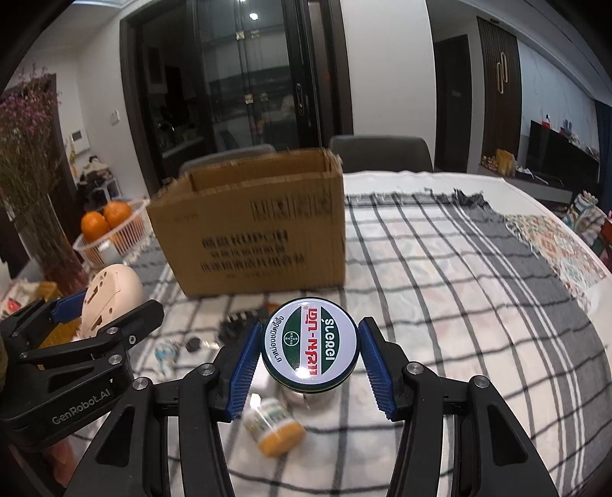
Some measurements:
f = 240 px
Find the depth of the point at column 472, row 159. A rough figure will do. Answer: About 85 inches from the camera.
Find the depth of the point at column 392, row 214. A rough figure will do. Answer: About 18 inches from the camera.
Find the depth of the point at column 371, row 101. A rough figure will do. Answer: About 46 inches from the camera.
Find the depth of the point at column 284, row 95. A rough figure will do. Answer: About 49 inches from the camera.
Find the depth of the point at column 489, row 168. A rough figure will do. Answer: About 73 inches from the camera.
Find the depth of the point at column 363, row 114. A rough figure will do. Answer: About 48 inches from the camera.
